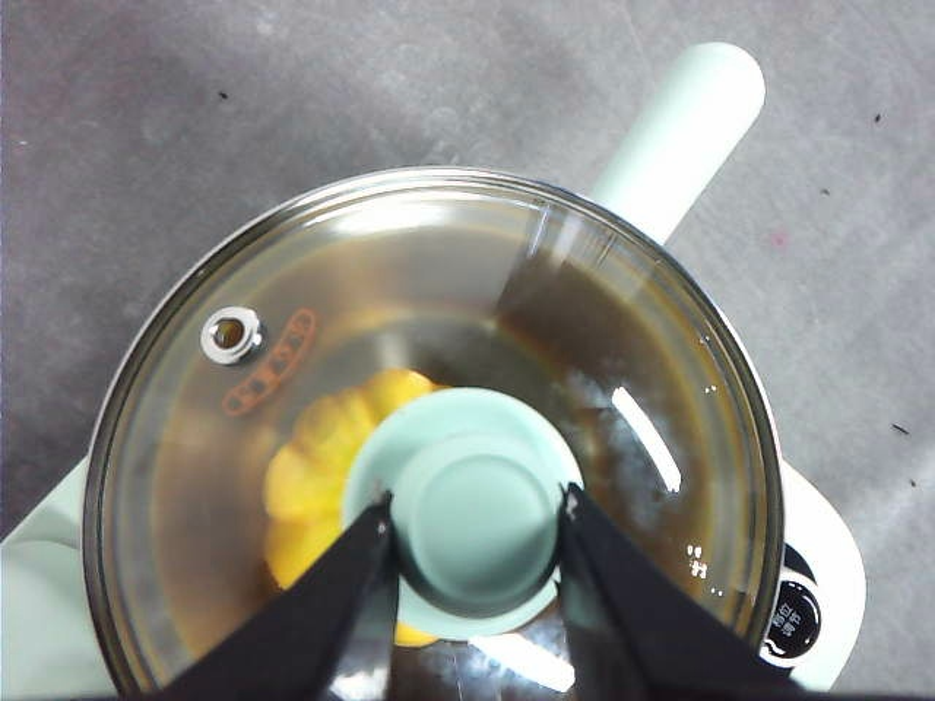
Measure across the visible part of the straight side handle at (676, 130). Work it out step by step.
Physical size ≈ 2.9 cm
Edge pixels: (644, 108), (723, 161)
Size in pixels = √((723 − 644)² + (161 − 108)²) = 95 px
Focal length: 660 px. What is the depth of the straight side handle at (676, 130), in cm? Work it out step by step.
Depth = focal length × physical size ÷ size in pixels = 660 × 2.9 ÷ 95 = 20.1 cm
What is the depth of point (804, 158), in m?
0.339
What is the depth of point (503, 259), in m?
0.160
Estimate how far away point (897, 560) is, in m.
0.318
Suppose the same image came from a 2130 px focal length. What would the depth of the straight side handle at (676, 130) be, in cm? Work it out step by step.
Depth = focal length × physical size ÷ size in pixels = 2130 × 2.9 ÷ 95 = 65.0 cm
